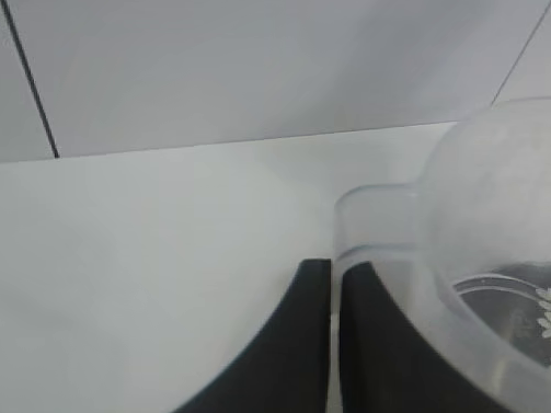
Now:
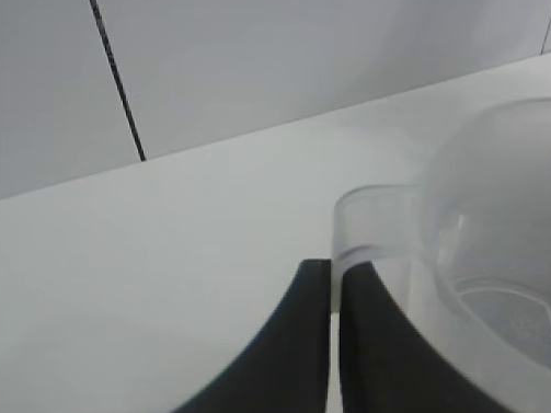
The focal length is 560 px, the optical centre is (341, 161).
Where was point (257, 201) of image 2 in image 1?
[155, 231]
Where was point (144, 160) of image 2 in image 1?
[57, 157]
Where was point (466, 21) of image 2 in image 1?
[410, 80]
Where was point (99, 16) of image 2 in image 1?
[14, 34]
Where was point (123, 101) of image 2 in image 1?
[37, 106]
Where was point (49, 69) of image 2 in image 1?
out of view
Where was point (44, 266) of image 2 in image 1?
out of view
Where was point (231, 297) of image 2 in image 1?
[99, 340]
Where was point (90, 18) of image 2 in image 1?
[4, 35]
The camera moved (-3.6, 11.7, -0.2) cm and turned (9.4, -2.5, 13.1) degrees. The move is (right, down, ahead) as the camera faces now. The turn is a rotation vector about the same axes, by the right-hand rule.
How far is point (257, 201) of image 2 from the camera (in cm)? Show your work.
Match in image 1: (155, 231)
Lens distortion: small
With the camera's turn undone = (155, 231) rotated by (-9.4, 2.5, -13.1) degrees = (206, 364)
Disparity in y = 364 − 201 = 163 px
Pixels from centre = 364 − 161 = 203 px
Depth = (focal length × move down − pixels from centre × move ahead) / disparity = (560 × 11.7 − 203 × (-0.2)) / 163 = (6552 − (-40.6)) / 163 = 6592.6 / 163 = 40.4 cm
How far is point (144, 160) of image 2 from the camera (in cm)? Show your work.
Match in image 1: (57, 157)
Lens distortion: small
With the camera's turn undone = (57, 157) rotated by (-9.4, 2.5, -13.1) degrees = (98, 310)
Disparity in y = 310 − 160 = 150 px
Pixels from centre = 310 − 161 = 149 px
Depth = (focal length × move down − pixels from centre × move ahead) / disparity = (560 × 11.7 − 149 × (-0.2)) / 150 = (6552 − (-29.8)) / 150 = 6581.8 / 150 = 43.9 cm
